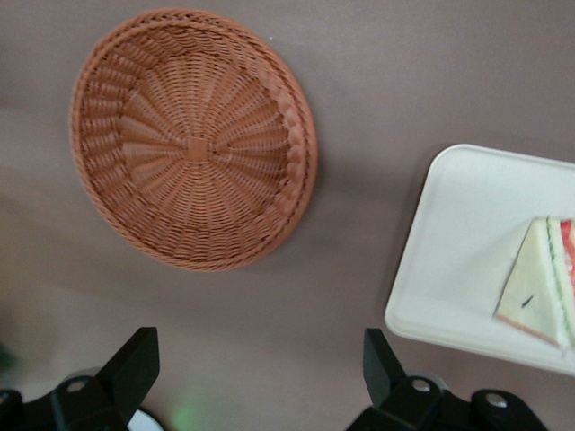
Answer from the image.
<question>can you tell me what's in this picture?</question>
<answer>a round brown woven basket and a white tray with what looks like a sandwich wedge sit on a grey surface, with black gripper fingers at the bottom edge.</answer>
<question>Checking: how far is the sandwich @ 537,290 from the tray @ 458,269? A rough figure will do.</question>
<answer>Roughly 10cm.</answer>
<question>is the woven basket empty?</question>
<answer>yes, there's nothing in it.</answer>
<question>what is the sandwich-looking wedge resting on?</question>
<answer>on the white tray</answer>
